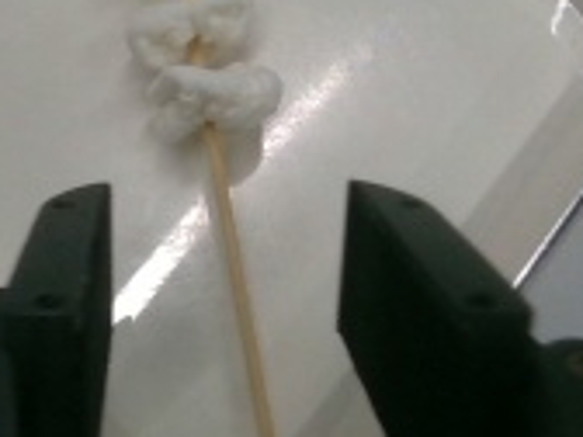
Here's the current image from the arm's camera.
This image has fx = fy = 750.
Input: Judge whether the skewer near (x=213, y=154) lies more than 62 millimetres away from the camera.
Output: yes
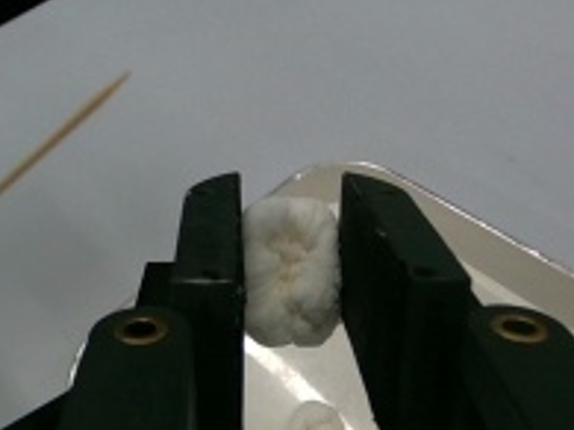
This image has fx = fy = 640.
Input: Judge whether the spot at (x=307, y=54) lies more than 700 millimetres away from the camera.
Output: no
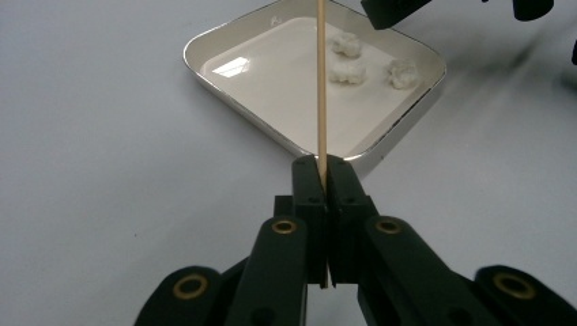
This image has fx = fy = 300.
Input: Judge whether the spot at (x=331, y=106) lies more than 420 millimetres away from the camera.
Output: no
